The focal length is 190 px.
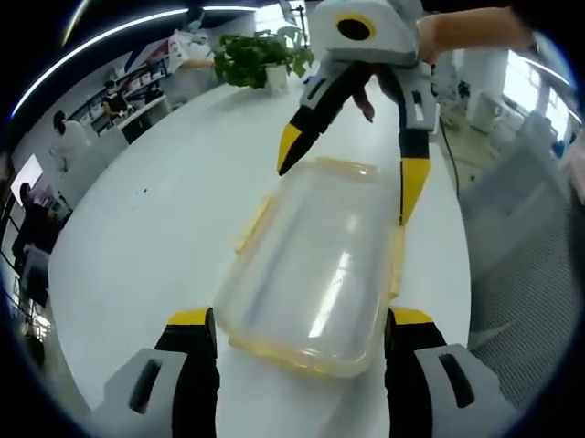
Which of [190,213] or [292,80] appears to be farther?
[292,80]

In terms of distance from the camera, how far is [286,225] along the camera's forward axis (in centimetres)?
23.4

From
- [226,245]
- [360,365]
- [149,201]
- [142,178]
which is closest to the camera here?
[360,365]

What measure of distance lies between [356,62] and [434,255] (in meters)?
0.22

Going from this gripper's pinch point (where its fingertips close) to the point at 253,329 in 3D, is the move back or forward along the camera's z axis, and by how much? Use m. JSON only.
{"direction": "forward", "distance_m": 0.036}

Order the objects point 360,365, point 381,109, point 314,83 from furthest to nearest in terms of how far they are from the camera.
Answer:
point 381,109
point 314,83
point 360,365

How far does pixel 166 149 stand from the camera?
45.4 cm

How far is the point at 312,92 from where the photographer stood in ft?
0.52

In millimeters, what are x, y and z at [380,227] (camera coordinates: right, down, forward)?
(99, 10, 220)

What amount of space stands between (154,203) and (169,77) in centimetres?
175.0

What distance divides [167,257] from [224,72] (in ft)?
2.16

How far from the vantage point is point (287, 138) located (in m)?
0.17

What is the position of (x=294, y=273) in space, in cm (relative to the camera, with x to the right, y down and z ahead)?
(-0.4, 5.6, 19.6)

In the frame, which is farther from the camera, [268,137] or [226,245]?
[268,137]

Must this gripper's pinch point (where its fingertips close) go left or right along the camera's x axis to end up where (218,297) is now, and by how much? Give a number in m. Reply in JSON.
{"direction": "left", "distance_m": 0.083}

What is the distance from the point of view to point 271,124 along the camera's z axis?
1.393 feet

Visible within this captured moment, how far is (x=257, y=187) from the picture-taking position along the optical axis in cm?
28.3

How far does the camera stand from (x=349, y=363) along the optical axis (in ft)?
0.44

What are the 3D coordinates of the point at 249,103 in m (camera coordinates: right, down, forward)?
(-0.174, -0.409, 0.579)

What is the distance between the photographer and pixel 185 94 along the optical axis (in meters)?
1.14

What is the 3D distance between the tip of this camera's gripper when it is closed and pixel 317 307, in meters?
0.06

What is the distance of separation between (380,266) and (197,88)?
1.58 meters

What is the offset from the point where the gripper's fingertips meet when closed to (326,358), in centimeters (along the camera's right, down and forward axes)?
(2.8, 7.4, 1.6)

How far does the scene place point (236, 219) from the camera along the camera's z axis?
249 mm

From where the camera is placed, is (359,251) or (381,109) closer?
(359,251)

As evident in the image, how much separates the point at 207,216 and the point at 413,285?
0.28 meters

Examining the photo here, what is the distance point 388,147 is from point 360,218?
19.4cm
